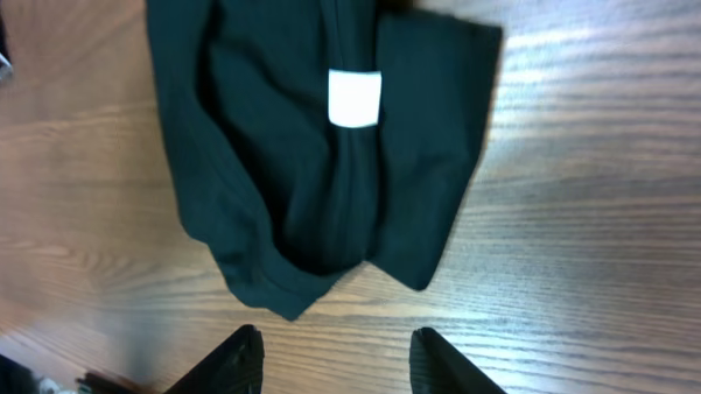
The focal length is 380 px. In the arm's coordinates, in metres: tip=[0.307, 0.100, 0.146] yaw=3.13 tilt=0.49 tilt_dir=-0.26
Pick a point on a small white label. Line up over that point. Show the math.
Small white label: at (355, 88)
Where the gripper would land: (452, 202)
Gap right in the image ~ -0.050 m
Gap up in the image ~ 0.061 m
Image right, in the arm's axes = (cos(yaw), sin(yaw)) = (cos(3.13), sin(3.13)) = (-1.000, 0.012)
Image up, in the arm's axes = (-sin(yaw), cos(yaw)) = (-0.012, -1.000)
Move = gap right * image right + gap up * image up = -0.050 * (-1.000, 0.012) + 0.061 * (-0.012, -1.000) = (0.049, -0.062) m
New position = tip + move = (0.307, 0.100) + (0.049, -0.062) = (0.356, 0.038) m
Length of the move = sqrt(0.049**2 + (-0.062)**2) = 0.079 m
Lined up before moving (within 0.02 m)? 0.079 >= 0.02, so no
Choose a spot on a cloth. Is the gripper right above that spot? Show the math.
Cloth: at (313, 197)
Where the gripper would land: (452, 202)
Gap right in the image ~ -0.068 m
Gap up in the image ~ 0.003 m
Image right, in the arm's axes = (cos(yaw), sin(yaw)) = (cos(3.13), sin(3.13)) = (-1.000, 0.012)
Image up, in the arm's axes = (-sin(yaw), cos(yaw)) = (-0.012, -1.000)
Move = gap right * image right + gap up * image up = -0.068 * (-1.000, 0.012) + 0.003 * (-0.012, -1.000) = (0.068, -0.004) m
New position = tip + move = (0.307, 0.100) + (0.068, -0.004) = (0.375, 0.096) m
Length of the move = sqrt(0.068**2 + (-0.004)**2) = 0.068 m
Lined up (within 0.02 m)? 0.068 >= 0.02, so no
